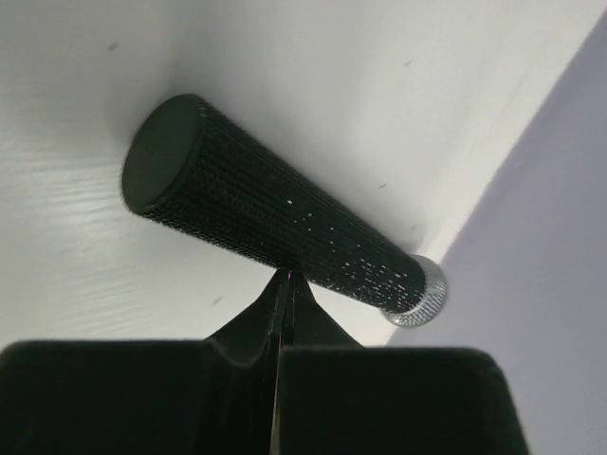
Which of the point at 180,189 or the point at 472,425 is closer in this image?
the point at 472,425

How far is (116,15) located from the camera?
94 mm

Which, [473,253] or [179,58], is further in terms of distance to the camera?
[473,253]

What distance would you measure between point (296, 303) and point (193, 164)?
0.049m

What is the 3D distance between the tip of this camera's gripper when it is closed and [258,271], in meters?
0.053

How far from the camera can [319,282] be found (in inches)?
7.14

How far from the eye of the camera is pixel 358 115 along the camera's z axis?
15.8cm

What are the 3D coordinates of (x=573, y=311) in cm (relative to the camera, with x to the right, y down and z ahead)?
(18.1, 5.4, 24.9)

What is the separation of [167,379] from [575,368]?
0.309 metres

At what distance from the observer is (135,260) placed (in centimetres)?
15.1

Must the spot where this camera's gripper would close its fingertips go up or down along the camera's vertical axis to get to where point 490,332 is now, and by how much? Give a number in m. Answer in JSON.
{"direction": "down", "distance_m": 0.065}

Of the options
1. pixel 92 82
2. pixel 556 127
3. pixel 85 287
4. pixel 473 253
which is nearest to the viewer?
pixel 92 82

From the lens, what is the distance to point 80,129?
4.23 inches

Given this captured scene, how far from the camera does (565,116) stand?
0.232 metres

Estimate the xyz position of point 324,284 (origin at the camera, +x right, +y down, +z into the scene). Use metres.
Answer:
(0.009, 0.026, 0.184)

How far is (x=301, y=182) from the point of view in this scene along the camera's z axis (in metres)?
0.150

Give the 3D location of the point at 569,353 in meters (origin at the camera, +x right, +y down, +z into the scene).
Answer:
(0.184, 0.084, 0.256)

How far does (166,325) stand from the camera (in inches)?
7.53

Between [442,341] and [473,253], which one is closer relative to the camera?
[473,253]

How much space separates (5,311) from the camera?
13.7cm

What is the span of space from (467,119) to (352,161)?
0.243ft

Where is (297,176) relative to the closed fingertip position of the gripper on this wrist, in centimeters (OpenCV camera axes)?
(0.3, -4.1, 0.1)

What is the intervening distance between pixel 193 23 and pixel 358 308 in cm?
24.3

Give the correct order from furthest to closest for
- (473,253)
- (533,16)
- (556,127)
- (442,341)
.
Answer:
1. (442,341)
2. (473,253)
3. (556,127)
4. (533,16)

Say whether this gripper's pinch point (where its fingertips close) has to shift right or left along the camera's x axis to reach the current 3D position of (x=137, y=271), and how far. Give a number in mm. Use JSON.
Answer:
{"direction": "left", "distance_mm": 64}

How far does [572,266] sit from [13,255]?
30.1 cm
